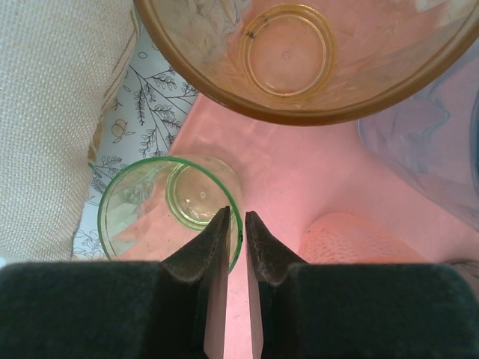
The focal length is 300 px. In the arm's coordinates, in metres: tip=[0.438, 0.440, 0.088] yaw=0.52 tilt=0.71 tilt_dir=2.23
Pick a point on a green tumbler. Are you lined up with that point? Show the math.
Green tumbler: pixel (142, 209)
Going straight down, the gripper lands at: (250, 189)
Gap right in the image ≈ -0.060 m
Gap up in the image ≈ -0.004 m
Image right, in the arm's axes = (cos(yaw), sin(yaw)) = (cos(0.52), sin(0.52)) = (0.868, 0.497)
Image up, in the arm's axes = (-sin(yaw), cos(yaw)) = (-0.497, 0.868)
Move = gap right × image right + gap up × image up = -0.060 × (0.868, 0.497) + (-0.004) × (-0.497, 0.868) = (-0.050, -0.033) m
New position = tip + move = (0.438, 0.440) + (-0.050, -0.033) = (0.388, 0.407) m
Length of the move = √((-0.050)² + (-0.033)²) = 0.060 m
Lined up (within 0.02 m)? 0.060 ≥ 0.02, so no
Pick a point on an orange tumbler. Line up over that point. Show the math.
Orange tumbler: pixel (299, 60)
Going straight down, the gripper lands at: (250, 189)
Gap right in the image ≈ 0.032 m
Gap up in the image ≈ 0.089 m
Image right, in the arm's axes = (cos(yaw), sin(yaw)) = (cos(0.52), sin(0.52)) = (0.868, 0.497)
Image up, in the arm's axes = (-sin(yaw), cos(yaw)) = (-0.497, 0.868)
Move = gap right × image right + gap up × image up = 0.032 × (0.868, 0.497) + 0.089 × (-0.497, 0.868) = (-0.016, 0.093) m
New position = tip + move = (0.438, 0.440) + (-0.016, 0.093) = (0.422, 0.533) m
Length of the move = √((-0.016)² + 0.093²) = 0.094 m
Already lined up (within 0.02 m)? 0.094 ≥ 0.02, so no
